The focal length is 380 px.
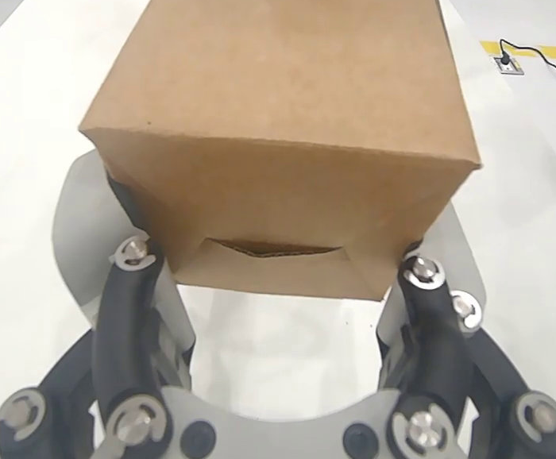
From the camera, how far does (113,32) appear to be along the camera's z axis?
407mm

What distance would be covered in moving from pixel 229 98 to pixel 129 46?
0.033 m

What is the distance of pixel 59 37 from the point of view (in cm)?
39.3

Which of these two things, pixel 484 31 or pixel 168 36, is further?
pixel 484 31

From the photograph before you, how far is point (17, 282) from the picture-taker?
0.812 feet

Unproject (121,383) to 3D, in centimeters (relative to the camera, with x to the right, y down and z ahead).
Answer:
(-2.7, 2.7, 7.0)

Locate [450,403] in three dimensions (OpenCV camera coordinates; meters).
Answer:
(0.030, 0.030, 0.070)

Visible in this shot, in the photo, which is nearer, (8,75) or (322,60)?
(322,60)

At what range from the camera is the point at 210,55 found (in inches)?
3.41

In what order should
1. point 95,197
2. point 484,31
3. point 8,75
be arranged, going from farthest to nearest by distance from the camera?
point 484,31 > point 8,75 > point 95,197

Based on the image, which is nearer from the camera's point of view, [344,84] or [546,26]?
[344,84]

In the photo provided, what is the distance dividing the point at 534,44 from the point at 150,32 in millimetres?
2082

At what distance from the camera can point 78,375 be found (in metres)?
0.086

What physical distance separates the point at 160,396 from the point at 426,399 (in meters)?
0.044

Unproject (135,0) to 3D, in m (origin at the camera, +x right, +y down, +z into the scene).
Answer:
(-0.184, -0.292, 0.448)

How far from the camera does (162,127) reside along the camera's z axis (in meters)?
0.075

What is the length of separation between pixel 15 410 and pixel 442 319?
0.087 meters

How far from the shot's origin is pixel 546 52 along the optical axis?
1.552 meters

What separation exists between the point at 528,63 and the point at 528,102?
0.285m

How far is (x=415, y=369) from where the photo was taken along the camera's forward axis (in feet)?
0.253

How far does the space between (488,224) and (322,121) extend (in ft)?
0.934

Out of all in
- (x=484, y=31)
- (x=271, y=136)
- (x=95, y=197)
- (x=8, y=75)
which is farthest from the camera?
(x=484, y=31)

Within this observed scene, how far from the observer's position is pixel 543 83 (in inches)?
56.20
